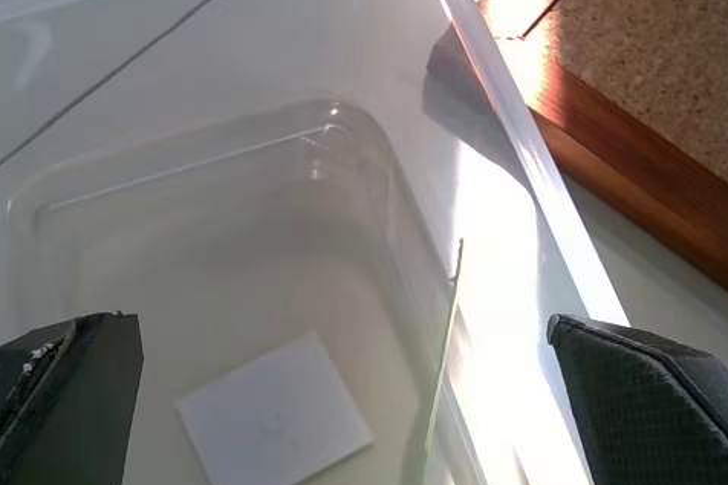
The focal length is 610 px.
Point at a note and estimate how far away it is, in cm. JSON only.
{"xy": [435, 404], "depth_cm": 16.0}
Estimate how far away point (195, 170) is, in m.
0.177
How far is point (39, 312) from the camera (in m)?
0.163
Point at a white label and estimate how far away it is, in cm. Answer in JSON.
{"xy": [273, 424], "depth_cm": 15.8}
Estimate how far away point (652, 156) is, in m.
0.174
